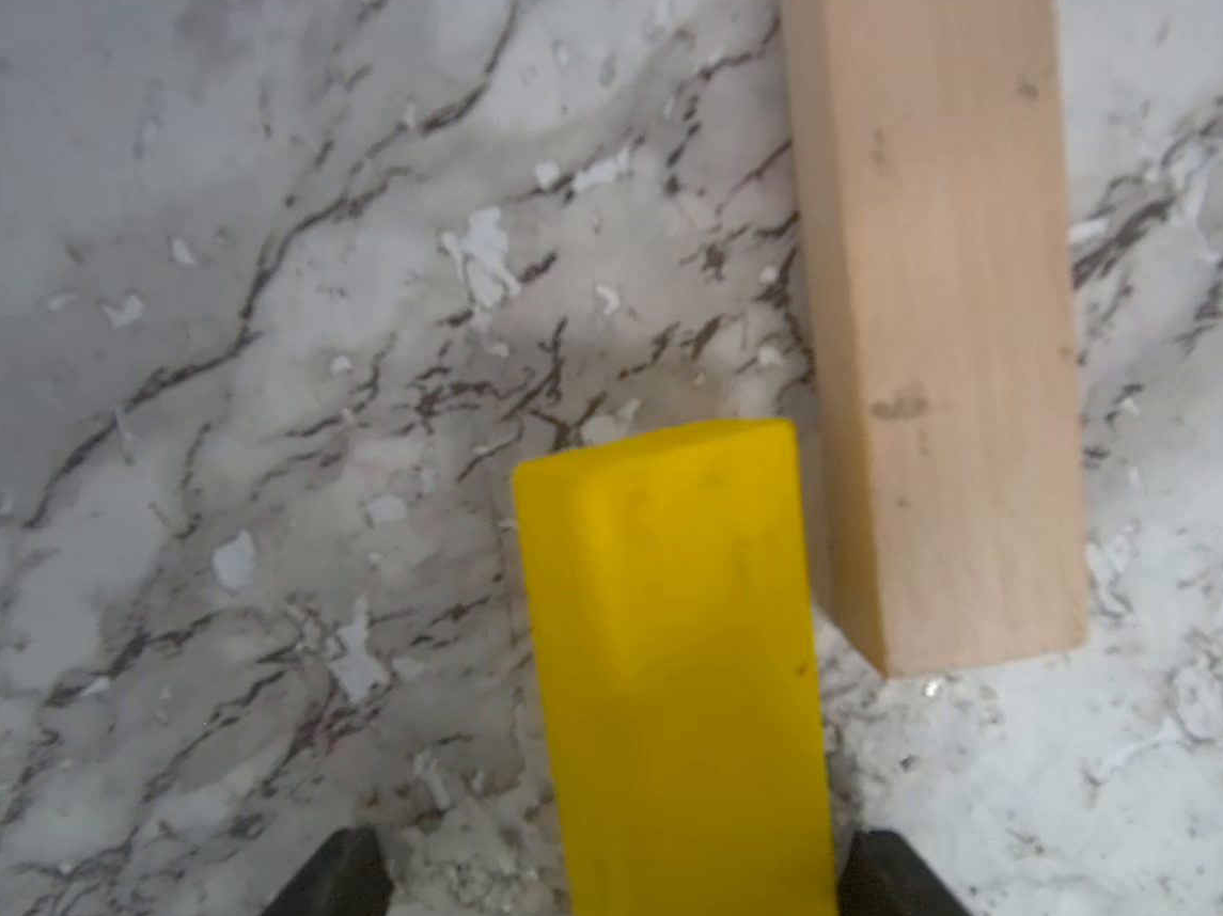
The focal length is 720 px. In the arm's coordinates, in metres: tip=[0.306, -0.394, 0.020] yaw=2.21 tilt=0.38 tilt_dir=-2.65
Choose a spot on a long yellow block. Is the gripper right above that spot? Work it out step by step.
Long yellow block: pixel (712, 887)
Going straight down, the gripper lands at: (606, 859)
Gap right in the picture ~ 0.009 m
Gap up in the picture ~ 0.012 m (measured parallel to the ground, though from here the point appears below the landing spot)
Picture right, in the arm's axes = (cos(yaw), sin(yaw)) = (cos(2.21), sin(2.21)) = (-0.597, 0.803)
Picture up, in the arm's axes = (-sin(yaw), cos(yaw)) = (-0.803, -0.597)
Move = gap right * picture right + gap up * picture up = 0.009 * (-0.597, 0.803) + 0.012 * (-0.803, -0.597) = (-0.015, 0.000) m
Target = tip + move = (0.306, -0.394) + (-0.015, 0.000) = (0.291, -0.394) m
Distance to move = sqrt((-0.015)**2 + 0.000**2) = 0.015 m
Lined up (within 0.02 m)? 0.015 < 0.02, so yes
